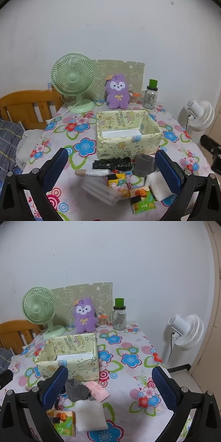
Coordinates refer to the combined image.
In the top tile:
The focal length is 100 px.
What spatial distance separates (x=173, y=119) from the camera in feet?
1.788

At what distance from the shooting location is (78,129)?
448mm

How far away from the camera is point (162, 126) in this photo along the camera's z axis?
47.7 centimetres

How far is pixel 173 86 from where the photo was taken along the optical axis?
72.3 centimetres

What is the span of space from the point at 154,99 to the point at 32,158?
701 millimetres

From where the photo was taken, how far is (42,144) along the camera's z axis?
341mm

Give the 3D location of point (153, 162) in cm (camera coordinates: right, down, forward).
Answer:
(11.7, 13.7, 23.8)

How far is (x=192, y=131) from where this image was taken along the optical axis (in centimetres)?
99.2

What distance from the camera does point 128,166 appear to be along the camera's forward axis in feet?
0.846

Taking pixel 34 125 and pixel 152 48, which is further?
pixel 34 125

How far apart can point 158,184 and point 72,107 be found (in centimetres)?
56.5

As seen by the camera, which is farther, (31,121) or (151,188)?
(31,121)

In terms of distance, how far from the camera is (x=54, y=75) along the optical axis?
42.9 centimetres

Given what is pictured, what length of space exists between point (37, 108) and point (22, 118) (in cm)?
22.8

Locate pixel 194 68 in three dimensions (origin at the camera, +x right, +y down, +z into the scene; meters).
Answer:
(0.733, -0.395, 0.645)

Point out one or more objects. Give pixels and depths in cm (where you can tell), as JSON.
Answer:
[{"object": "green lid", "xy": [153, 83], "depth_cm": 58.1}, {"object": "green desk fan", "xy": [73, 81], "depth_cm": 44.9}, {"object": "open yellow cartoon-print box", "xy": [127, 136]}, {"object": "wooden bed headboard", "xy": [24, 105], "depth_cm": 66.8}, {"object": "grey cloth", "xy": [143, 164], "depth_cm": 24.3}, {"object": "purple plush", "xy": [117, 91], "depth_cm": 60.7}]

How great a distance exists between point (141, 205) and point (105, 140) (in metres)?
0.189

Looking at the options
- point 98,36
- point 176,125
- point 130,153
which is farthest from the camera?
point 98,36
